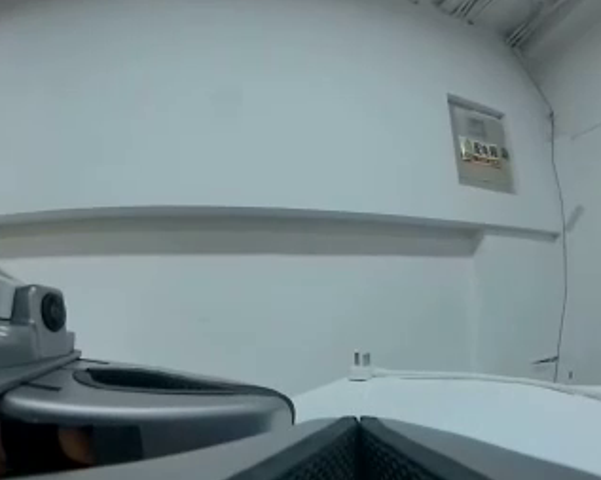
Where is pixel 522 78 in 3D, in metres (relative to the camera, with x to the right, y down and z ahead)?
(1.531, -1.253, 1.584)

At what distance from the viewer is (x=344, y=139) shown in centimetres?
123.6

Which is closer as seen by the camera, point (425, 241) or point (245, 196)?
point (245, 196)

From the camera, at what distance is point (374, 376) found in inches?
13.86

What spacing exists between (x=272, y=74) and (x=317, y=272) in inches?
35.81

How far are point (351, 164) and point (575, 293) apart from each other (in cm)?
155.1

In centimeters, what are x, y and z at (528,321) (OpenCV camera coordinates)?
(126.2, 43.6, 123.5)

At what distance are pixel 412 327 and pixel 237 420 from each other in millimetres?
1337

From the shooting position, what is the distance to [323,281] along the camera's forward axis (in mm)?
1239

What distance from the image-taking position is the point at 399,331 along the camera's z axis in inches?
48.80

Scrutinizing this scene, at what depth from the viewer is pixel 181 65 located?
1.19 meters

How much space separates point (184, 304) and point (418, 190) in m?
1.12

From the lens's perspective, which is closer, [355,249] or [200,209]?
[200,209]

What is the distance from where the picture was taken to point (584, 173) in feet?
4.02

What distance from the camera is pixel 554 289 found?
128.5cm

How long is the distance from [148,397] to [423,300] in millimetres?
1390

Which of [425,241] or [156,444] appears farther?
[425,241]

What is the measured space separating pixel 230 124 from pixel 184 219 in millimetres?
427

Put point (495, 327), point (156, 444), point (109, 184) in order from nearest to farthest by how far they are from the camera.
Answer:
point (156, 444) < point (109, 184) < point (495, 327)

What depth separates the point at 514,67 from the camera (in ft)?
5.24

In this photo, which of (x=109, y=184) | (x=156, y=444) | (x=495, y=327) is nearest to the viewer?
(x=156, y=444)

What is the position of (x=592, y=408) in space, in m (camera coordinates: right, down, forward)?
(0.253, 0.145, 0.142)

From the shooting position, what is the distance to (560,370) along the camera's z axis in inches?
46.04
